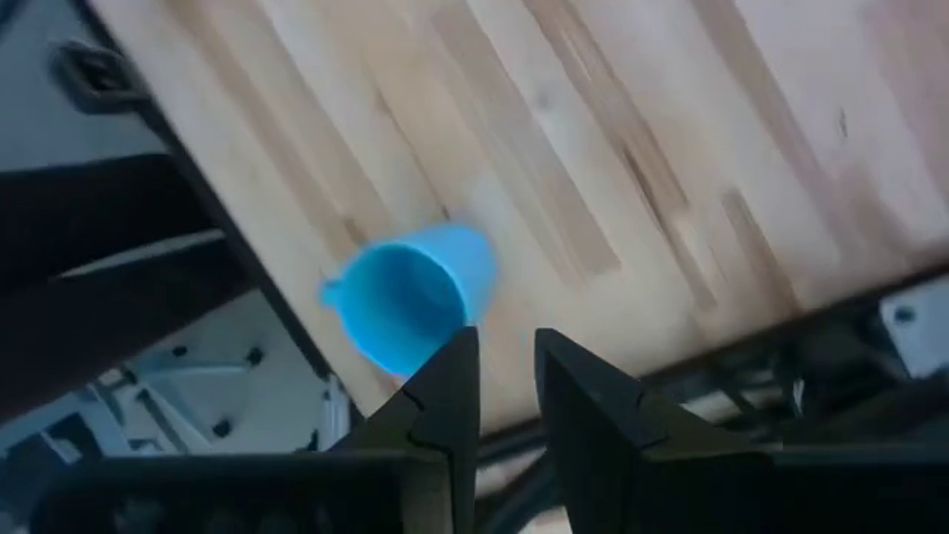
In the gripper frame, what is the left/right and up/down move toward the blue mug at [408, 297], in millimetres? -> The sideways and vertical offset from the gripper's axis to the blue mug at [408, 297] is 59mm left and 94mm down.
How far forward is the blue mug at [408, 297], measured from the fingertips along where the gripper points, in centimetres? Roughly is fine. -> The fingertips would draw even with the blue mug at [408, 297] after a forward move of 24cm.
